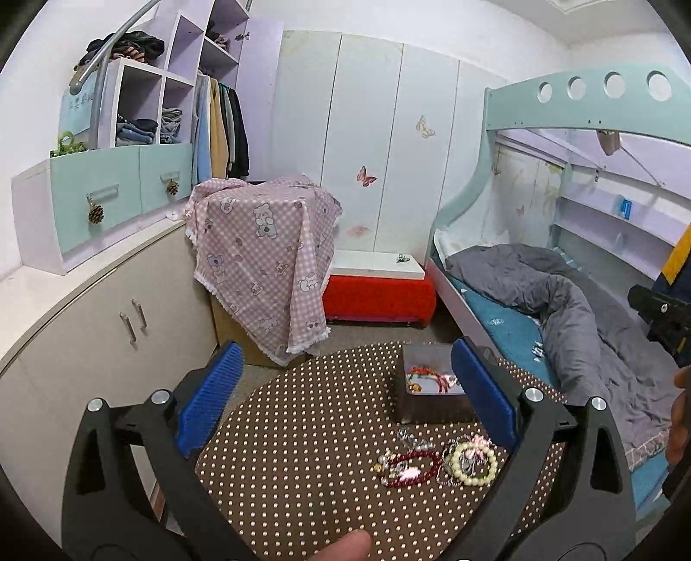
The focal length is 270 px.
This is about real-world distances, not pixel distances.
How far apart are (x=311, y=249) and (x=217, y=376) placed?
0.89 metres

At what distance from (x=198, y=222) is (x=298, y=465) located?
92.6 cm

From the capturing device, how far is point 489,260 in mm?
1425

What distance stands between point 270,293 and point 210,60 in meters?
1.32

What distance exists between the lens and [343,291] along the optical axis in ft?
4.94

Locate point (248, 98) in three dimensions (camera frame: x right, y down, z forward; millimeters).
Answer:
(-586, -997, 1271)

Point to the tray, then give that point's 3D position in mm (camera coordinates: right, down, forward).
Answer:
[431, 409], at (103, 175, 281)

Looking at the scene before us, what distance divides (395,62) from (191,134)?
50.02 inches

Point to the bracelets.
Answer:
(410, 468)

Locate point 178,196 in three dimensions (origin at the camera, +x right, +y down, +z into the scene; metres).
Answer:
(-0.684, -0.284, 0.901)

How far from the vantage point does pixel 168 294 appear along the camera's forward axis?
76.7cm

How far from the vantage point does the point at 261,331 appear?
1.08m

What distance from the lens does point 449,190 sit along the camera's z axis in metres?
1.65

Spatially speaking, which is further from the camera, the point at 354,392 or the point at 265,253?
the point at 265,253

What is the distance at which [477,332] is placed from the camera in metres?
1.08

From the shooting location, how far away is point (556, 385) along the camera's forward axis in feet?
2.10

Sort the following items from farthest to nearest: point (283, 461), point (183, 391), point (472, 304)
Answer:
1. point (472, 304)
2. point (283, 461)
3. point (183, 391)

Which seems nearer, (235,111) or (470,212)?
(235,111)

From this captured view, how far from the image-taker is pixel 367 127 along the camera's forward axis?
1479 mm
